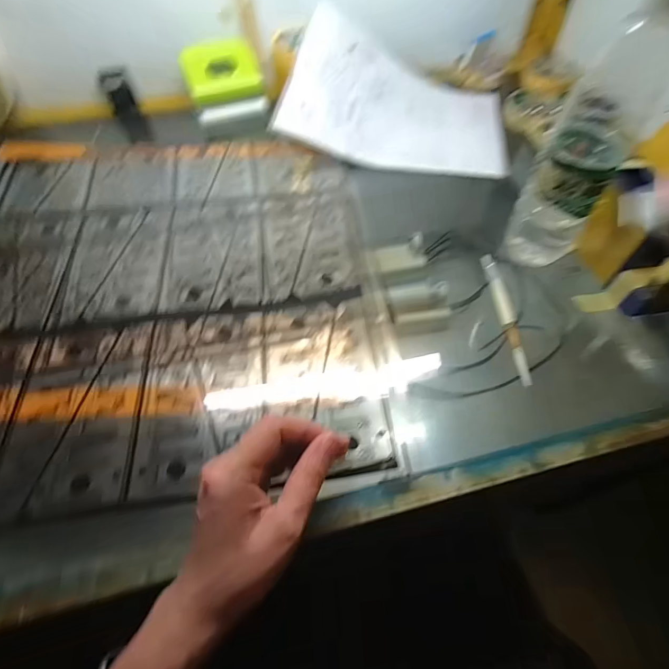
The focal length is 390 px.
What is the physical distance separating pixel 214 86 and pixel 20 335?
1.321ft

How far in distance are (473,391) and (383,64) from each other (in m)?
0.486

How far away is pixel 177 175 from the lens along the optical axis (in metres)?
0.494

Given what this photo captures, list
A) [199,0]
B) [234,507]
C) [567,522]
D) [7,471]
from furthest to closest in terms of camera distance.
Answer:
[567,522], [199,0], [7,471], [234,507]

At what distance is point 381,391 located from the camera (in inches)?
12.36

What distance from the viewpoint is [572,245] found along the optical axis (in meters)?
0.382

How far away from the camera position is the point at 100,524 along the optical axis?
277 mm

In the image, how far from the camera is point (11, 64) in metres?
0.529

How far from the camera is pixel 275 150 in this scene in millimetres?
519

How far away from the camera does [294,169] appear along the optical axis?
1.624 ft

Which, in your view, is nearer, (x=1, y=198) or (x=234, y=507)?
(x=234, y=507)

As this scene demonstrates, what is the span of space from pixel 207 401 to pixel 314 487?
0.430ft

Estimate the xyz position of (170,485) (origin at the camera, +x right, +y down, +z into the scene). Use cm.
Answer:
(-11.7, 10.8, 28.7)

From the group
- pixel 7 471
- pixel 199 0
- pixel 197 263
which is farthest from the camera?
pixel 199 0

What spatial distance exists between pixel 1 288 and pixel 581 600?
4.678 feet

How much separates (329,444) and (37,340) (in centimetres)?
29.6

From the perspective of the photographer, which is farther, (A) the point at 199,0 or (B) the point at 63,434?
(A) the point at 199,0

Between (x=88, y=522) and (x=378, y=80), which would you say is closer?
(x=88, y=522)

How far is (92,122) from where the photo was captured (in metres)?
0.585

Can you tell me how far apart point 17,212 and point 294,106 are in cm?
34.7

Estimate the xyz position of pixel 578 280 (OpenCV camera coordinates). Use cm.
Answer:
(34.8, -7.7, 52.7)

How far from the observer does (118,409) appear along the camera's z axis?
32.1cm

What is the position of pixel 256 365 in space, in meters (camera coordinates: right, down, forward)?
(-0.066, 0.027, 0.337)
